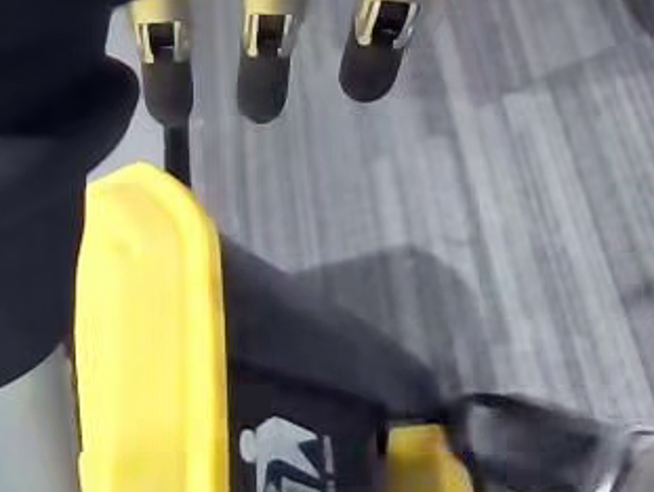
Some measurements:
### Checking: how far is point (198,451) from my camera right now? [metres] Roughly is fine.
The depth is 0.29 m.

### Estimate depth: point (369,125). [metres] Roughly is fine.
Looks like 0.85 m.

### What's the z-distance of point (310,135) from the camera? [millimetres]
Close to 892 mm.

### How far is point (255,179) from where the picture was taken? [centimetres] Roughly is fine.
92 cm from the camera.

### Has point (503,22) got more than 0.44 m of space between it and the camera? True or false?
True.

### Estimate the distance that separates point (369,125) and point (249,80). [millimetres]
674 mm or so.

